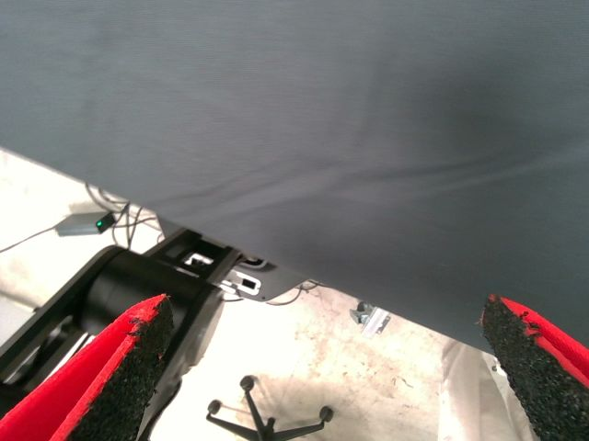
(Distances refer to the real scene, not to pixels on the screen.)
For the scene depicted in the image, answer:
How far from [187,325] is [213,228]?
0.295m

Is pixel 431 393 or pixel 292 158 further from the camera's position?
pixel 431 393

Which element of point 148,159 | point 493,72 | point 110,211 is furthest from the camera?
point 110,211

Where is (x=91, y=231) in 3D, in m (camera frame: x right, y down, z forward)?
(-0.829, 0.016, 1.420)

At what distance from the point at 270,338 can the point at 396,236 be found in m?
1.562

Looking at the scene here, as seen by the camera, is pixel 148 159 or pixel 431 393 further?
pixel 431 393

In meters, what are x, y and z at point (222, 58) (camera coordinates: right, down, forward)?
(-0.029, -0.065, 0.135)

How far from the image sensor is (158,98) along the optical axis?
150 millimetres

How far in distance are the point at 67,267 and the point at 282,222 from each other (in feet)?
6.046

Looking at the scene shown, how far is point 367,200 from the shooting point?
15.2cm

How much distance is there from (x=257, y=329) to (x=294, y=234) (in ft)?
5.027

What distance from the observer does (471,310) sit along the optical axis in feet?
0.551

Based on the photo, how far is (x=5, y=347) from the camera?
354 millimetres

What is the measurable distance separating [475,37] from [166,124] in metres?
0.123

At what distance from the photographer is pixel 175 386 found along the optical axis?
17.09 inches

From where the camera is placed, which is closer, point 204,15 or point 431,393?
point 204,15

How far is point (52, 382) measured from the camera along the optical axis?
0.065 m

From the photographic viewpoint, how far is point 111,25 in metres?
0.139

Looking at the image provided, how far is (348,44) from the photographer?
0.405 feet

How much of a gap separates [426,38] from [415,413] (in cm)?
187.6

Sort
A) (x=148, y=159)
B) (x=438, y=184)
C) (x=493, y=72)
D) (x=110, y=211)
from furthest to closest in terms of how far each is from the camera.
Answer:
(x=110, y=211), (x=148, y=159), (x=438, y=184), (x=493, y=72)

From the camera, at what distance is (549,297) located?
0.155m

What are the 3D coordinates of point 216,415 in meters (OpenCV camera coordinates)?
(-0.469, 1.104, 2.058)
